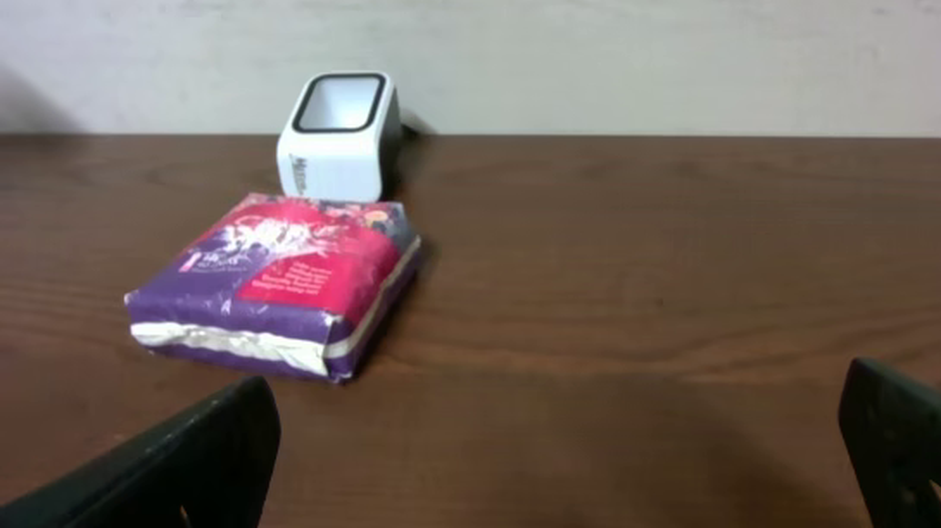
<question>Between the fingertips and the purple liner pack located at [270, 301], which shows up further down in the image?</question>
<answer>The fingertips.</answer>
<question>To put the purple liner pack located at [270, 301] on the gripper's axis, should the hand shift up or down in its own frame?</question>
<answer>Down.</answer>
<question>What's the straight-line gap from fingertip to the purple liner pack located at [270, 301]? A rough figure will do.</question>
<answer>Approx. 249 millimeters.</answer>
